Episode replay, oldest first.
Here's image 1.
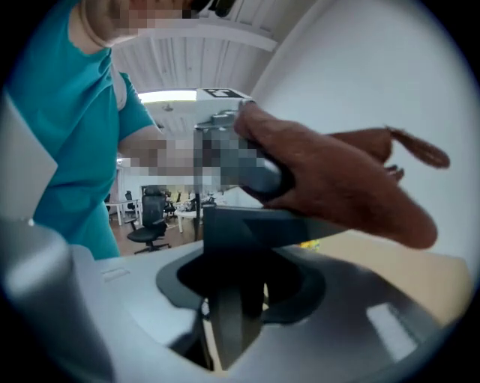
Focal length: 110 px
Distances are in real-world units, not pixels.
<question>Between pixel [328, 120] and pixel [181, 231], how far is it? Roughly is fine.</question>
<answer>133 in</answer>
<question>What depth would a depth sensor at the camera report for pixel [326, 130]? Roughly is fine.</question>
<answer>25 in</answer>
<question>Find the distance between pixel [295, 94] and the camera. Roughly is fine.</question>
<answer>33 in</answer>
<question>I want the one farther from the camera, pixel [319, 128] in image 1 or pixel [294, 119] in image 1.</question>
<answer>pixel [294, 119] in image 1</answer>
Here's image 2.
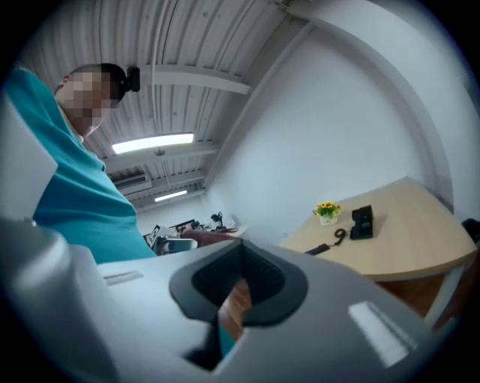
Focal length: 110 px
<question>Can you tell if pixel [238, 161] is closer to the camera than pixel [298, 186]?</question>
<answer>no</answer>
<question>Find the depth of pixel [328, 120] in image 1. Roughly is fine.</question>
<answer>24 in</answer>
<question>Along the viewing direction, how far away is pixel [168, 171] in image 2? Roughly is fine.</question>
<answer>124 in</answer>
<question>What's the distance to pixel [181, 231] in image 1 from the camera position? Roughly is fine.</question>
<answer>104 in</answer>
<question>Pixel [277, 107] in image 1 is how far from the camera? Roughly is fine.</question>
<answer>44 in</answer>
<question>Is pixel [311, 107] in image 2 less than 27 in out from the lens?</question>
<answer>no</answer>
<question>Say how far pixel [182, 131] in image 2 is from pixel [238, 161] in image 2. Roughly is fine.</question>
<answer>52 in</answer>
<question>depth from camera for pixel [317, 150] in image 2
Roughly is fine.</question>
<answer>42 in</answer>
